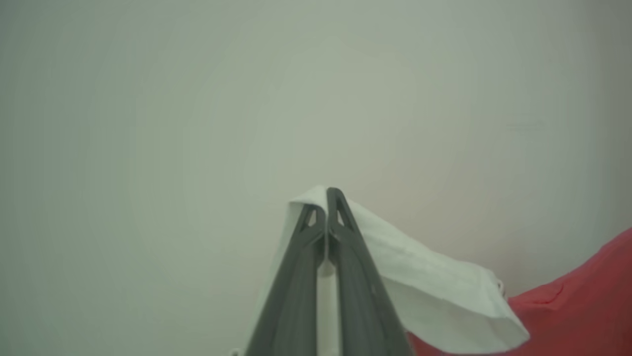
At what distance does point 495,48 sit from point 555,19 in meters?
0.16

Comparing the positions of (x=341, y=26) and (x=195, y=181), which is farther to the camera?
(x=341, y=26)

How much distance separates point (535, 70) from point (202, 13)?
56.2cm

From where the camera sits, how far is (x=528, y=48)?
409mm

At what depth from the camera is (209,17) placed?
11.89 inches

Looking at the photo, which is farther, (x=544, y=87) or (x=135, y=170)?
(x=544, y=87)

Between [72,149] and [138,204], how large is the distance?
7.4 centimetres

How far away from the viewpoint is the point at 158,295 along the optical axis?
22.1 centimetres

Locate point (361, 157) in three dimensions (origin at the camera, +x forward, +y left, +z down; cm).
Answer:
(36.5, -6.9, -4.5)

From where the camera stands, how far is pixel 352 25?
0.35 metres

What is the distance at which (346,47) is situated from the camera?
35.2 centimetres

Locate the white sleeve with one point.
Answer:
(435, 291)

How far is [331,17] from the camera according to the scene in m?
0.34

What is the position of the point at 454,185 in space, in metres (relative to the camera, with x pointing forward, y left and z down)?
(0.428, -0.250, -0.004)

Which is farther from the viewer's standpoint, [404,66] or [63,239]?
[404,66]

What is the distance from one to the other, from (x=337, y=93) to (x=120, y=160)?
27.6 centimetres

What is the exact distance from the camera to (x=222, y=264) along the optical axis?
0.788 feet

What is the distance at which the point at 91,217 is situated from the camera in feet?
0.67
